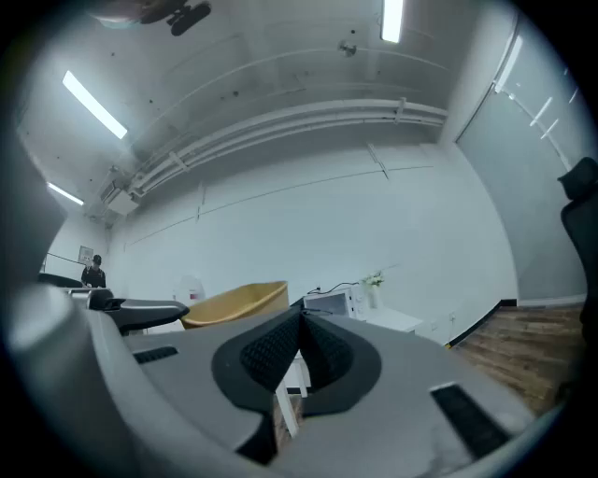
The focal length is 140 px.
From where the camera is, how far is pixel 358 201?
1528 mm

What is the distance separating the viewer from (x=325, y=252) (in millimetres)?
1407

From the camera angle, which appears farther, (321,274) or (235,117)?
(235,117)

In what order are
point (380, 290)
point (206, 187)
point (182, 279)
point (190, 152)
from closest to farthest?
point (380, 290) < point (182, 279) < point (190, 152) < point (206, 187)

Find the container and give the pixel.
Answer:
[234,302]

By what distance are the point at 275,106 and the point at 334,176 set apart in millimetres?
1318

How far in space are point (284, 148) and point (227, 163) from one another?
1017mm

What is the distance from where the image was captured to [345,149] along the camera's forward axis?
1.818 metres

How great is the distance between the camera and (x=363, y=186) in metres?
1.580

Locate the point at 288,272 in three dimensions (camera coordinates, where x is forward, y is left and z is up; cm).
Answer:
(140.4, 10.9, -37.7)

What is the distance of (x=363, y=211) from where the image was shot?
4.851 feet

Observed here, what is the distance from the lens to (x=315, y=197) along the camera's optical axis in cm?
162.8

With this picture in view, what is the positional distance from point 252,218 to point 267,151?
119.9cm

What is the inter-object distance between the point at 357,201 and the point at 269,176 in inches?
47.29

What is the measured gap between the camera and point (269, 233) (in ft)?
5.163

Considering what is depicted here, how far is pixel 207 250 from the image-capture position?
5.412 ft

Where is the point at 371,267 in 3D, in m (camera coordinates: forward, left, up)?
(1.286, -0.716, -0.320)

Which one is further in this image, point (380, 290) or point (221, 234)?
point (221, 234)
